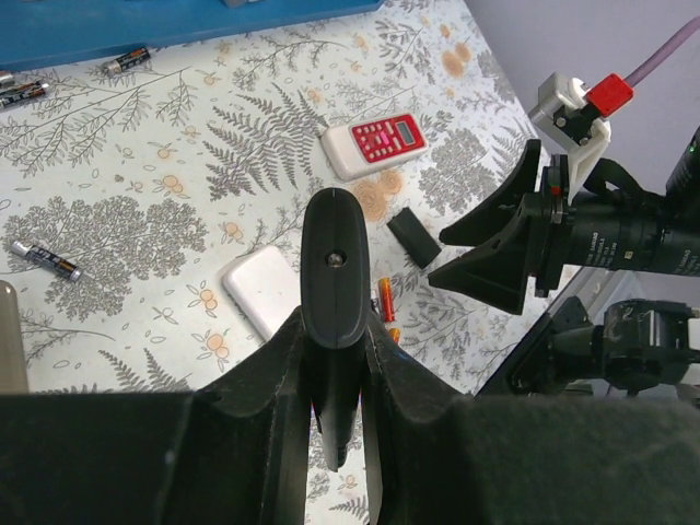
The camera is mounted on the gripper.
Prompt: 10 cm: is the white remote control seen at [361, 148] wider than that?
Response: No

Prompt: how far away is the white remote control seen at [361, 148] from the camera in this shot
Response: About 43.4 cm.

